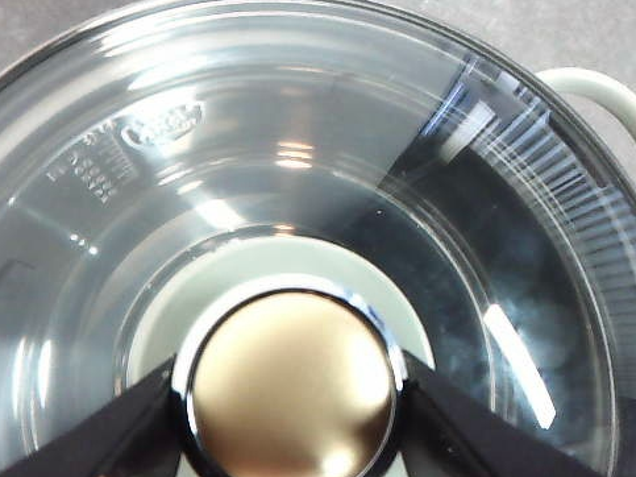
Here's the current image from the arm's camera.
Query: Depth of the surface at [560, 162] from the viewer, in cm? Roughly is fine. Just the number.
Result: 19
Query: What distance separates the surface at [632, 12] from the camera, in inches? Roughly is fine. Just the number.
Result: 15
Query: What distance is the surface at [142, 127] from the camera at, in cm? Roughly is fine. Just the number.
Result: 18
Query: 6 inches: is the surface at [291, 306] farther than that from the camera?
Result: no
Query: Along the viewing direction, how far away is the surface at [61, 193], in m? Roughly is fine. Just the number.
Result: 0.18
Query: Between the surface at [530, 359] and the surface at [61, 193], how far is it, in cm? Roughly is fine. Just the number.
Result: 16
